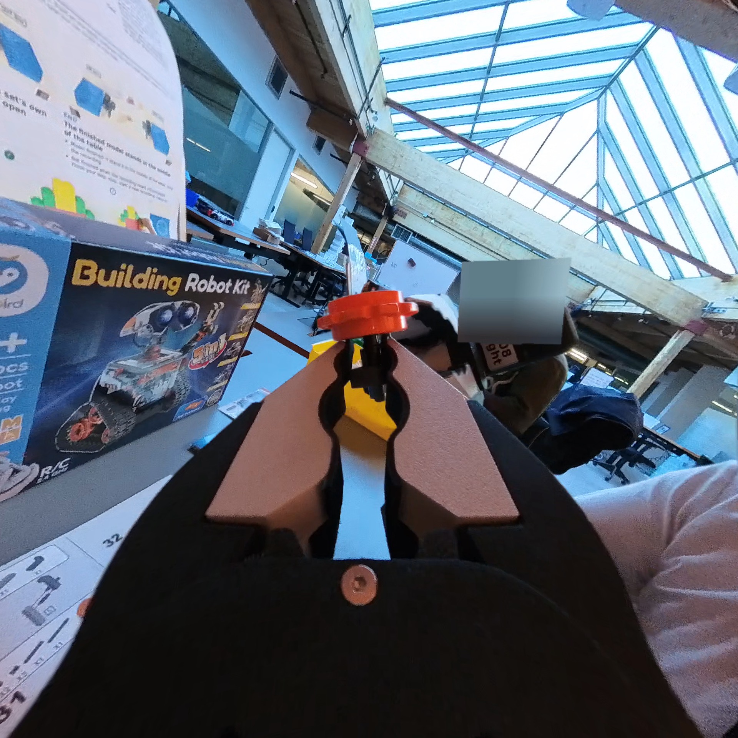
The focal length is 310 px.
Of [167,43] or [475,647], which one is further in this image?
[167,43]

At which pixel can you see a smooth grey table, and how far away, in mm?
(255,371), 656 mm

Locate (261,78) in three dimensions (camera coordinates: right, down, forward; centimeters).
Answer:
(-168.8, -456.8, 486.4)

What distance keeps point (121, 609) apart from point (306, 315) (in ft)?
4.431

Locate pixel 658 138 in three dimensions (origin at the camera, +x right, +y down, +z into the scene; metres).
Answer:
(4.510, -3.593, 4.828)

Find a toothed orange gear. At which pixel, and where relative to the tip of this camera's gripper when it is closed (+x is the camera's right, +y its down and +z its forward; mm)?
(367,313), offset (0, -6, -41)

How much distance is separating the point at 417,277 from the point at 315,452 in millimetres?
4214

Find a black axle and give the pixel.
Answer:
(375,359)

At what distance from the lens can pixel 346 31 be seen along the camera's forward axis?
4.044 metres

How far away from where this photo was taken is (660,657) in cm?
28.0

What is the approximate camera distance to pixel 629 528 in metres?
0.368

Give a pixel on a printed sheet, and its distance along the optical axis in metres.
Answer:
[88, 107], 0.288 metres

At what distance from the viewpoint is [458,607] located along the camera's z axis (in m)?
0.047

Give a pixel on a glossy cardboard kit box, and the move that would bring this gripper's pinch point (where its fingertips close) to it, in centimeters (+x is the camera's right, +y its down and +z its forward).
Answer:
[119, 339], offset (-20.9, -1.0, 10.7)

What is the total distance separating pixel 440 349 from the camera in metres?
0.280

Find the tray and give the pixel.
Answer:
(369, 403)

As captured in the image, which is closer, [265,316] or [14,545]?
[14,545]

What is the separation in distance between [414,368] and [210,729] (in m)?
0.092

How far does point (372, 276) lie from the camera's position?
16.150ft

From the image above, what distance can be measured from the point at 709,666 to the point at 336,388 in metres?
0.399

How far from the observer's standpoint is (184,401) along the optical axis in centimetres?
39.8

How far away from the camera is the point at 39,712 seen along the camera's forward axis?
0.041 meters

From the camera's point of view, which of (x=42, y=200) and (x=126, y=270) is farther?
(x=42, y=200)
